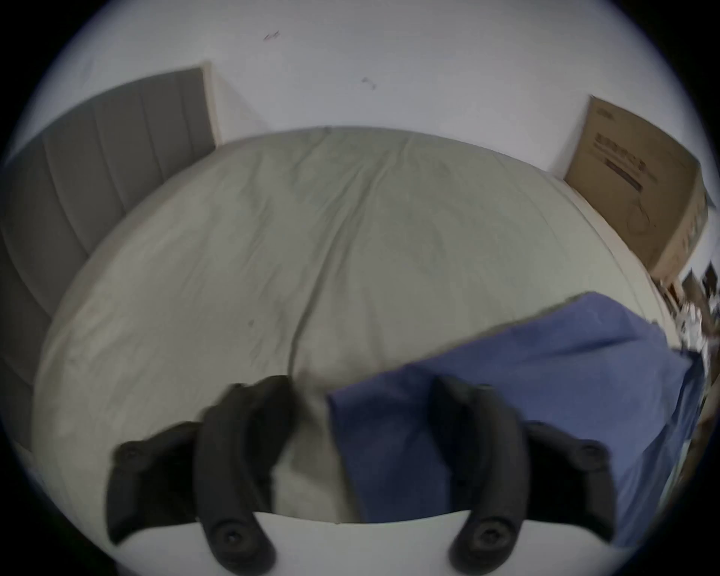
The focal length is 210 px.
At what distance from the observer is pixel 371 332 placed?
12.1 cm

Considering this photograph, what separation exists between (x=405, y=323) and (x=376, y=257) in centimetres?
5.9

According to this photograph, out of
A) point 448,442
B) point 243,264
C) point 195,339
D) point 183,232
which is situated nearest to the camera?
point 448,442

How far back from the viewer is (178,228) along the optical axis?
204 millimetres

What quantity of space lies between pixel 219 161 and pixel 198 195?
244 mm

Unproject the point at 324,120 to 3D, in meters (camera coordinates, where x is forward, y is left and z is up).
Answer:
(0.584, 0.124, 0.586)

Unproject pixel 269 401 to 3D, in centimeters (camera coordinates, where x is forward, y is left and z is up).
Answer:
(7.8, 3.9, -4.8)

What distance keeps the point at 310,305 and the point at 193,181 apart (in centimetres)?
45.6

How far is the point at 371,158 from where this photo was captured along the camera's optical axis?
32.6cm

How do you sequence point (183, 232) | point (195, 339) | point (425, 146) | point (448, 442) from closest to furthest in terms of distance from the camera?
point (448, 442)
point (195, 339)
point (183, 232)
point (425, 146)

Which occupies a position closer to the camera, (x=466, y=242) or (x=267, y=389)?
(x=267, y=389)

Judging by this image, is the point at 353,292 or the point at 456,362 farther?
the point at 353,292

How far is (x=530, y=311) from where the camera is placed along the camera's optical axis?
0.420 ft

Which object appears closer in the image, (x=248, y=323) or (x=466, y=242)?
(x=248, y=323)

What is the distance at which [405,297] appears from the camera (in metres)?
0.136

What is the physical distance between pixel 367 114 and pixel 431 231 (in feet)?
2.169

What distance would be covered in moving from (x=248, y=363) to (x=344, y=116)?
78.7 cm

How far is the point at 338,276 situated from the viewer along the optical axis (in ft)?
0.485

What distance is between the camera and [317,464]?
0.285ft

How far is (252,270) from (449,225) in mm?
182

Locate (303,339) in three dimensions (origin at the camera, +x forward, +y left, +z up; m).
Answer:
(0.118, 0.033, -0.029)

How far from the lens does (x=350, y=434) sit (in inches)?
3.82

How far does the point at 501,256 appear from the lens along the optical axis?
6.56 inches
